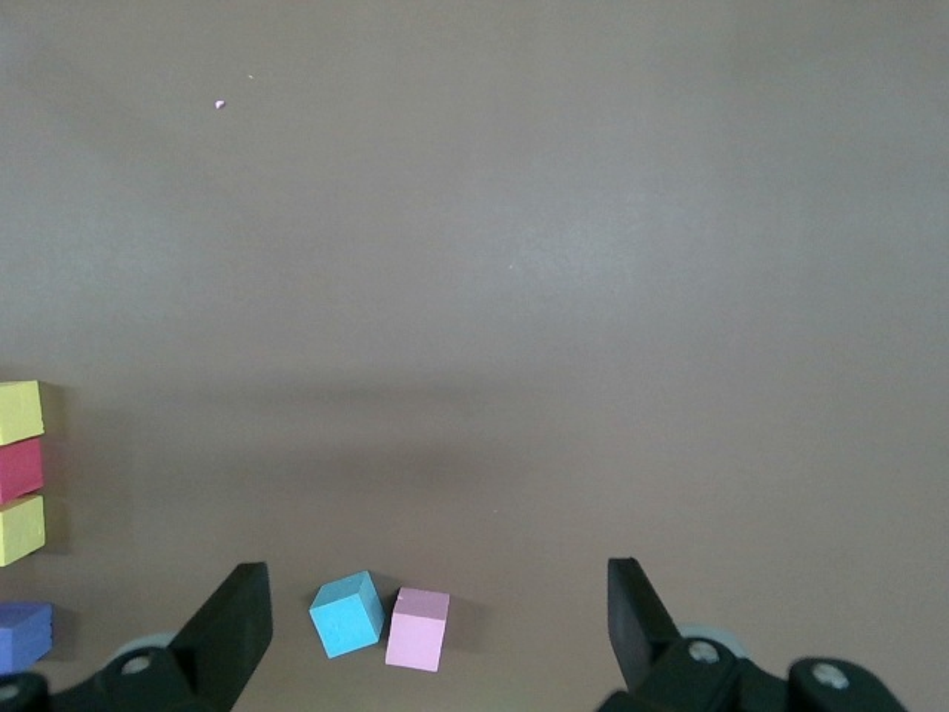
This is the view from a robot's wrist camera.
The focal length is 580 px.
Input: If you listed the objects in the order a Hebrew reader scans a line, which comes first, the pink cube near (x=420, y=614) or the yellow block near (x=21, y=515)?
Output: the pink cube
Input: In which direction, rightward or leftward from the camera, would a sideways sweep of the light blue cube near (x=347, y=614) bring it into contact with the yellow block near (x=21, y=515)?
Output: leftward
